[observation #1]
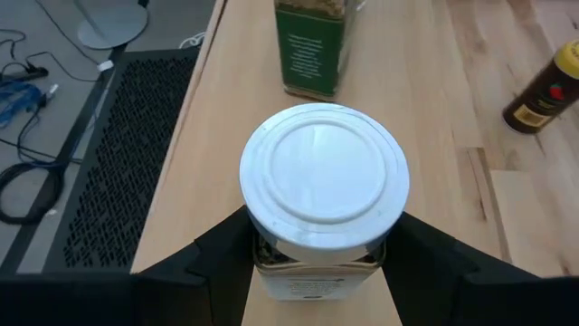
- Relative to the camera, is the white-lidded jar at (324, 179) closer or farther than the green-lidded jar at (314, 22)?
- Closer.
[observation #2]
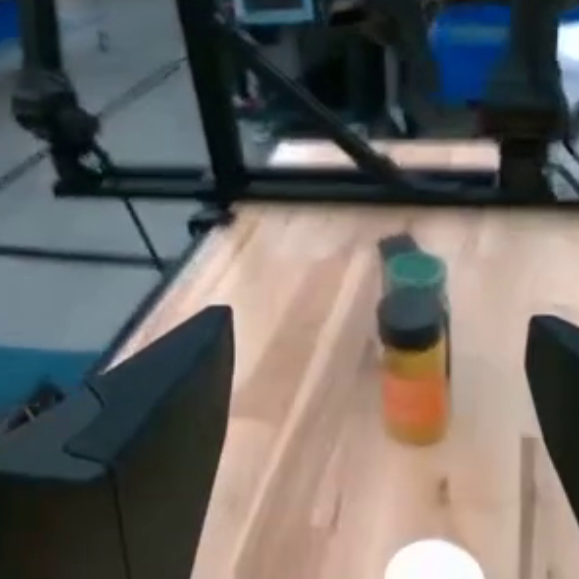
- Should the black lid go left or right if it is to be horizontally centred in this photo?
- Left.
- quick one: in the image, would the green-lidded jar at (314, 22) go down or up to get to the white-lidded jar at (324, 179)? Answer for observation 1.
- Down.
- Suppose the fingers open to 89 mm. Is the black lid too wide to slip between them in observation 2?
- No.
